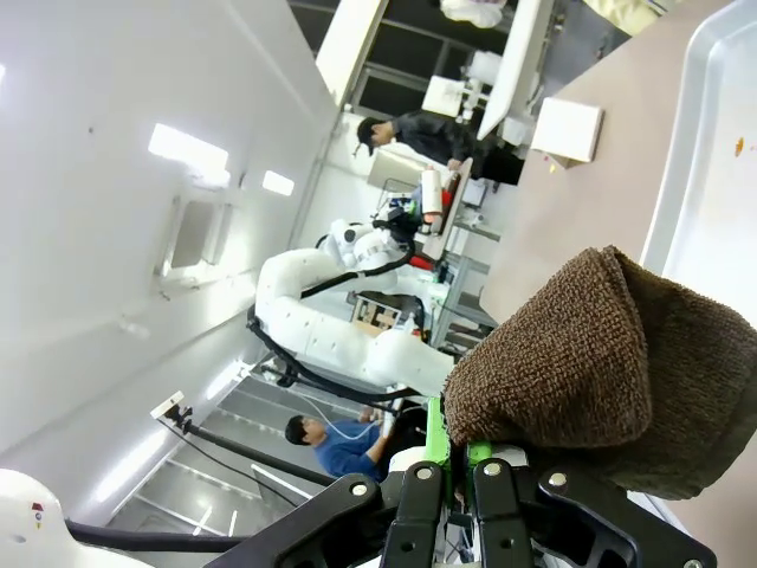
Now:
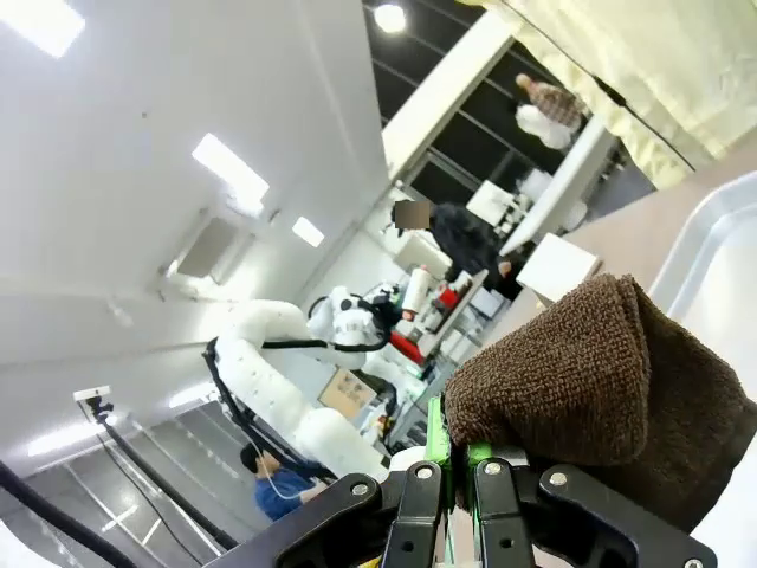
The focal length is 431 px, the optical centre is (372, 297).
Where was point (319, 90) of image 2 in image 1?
[245, 44]
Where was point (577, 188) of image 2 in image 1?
[533, 58]
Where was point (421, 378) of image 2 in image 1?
[439, 281]
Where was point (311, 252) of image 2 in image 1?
[287, 201]
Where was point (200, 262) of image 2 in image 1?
[189, 249]
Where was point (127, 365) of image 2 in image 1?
[157, 374]
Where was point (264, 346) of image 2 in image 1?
[302, 295]
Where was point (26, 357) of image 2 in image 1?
[63, 408]
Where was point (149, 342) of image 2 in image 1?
[169, 344]
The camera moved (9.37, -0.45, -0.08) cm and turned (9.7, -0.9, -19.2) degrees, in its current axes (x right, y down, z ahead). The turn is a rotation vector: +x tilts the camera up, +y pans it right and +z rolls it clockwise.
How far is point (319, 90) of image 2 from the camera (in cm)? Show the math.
Same point in image 1: (245, 44)
Lens distortion: too large to triangulate
Depth by eye ≈ 301.0 cm
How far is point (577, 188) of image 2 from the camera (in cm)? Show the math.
Same point in image 1: (533, 58)
Lens distortion: too large to triangulate
Depth by eye ≈ 176.3 cm
